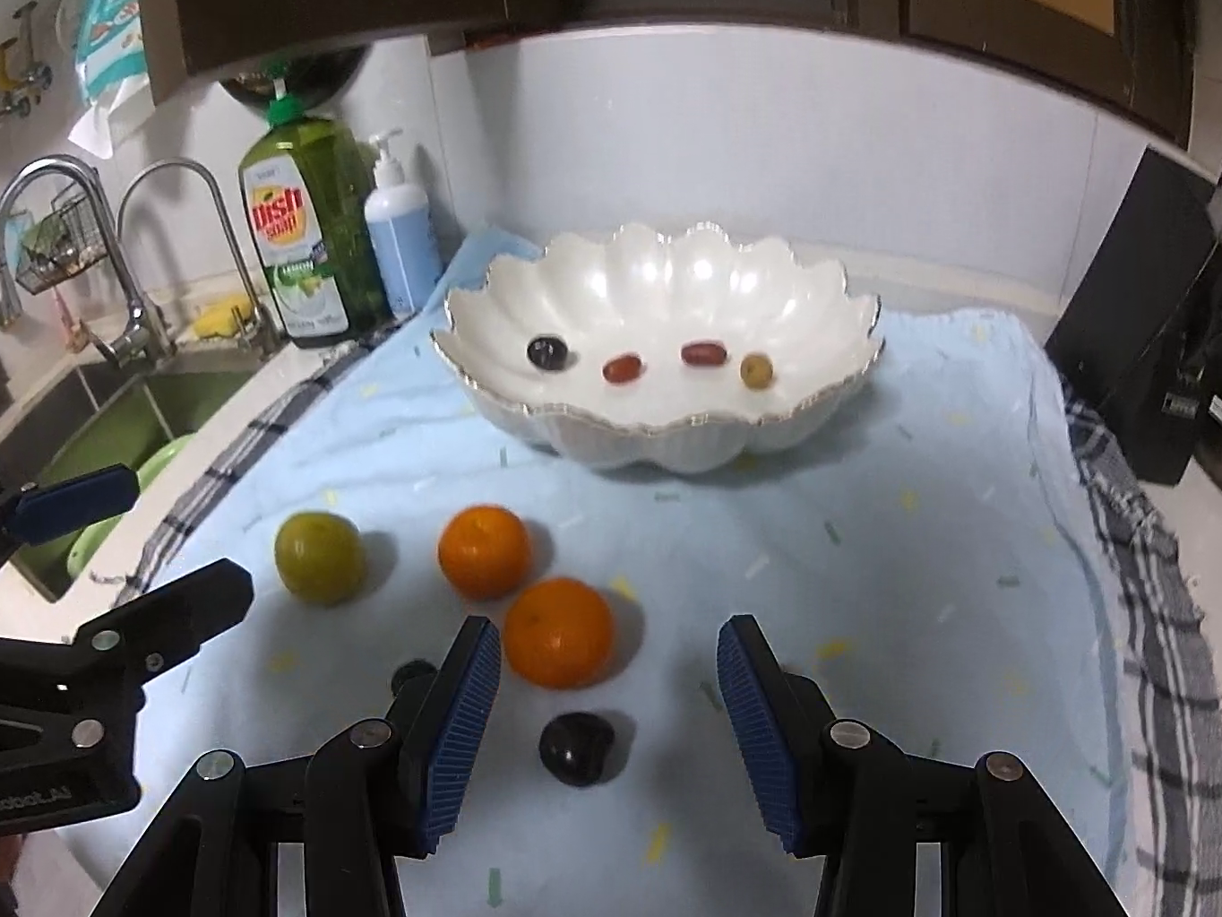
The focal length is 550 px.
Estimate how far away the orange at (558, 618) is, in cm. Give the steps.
Actual size ≈ 4.4 cm
Endpoints: (558, 578), (558, 687)
Size in pixels = 687 - 578 = 109 px
Distance = focal length * actual size / size in pixels = 550 * 4.4 / 109 = 22.2 cm
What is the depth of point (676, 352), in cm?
39.2
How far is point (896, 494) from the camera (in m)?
0.281
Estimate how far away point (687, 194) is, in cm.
42.6
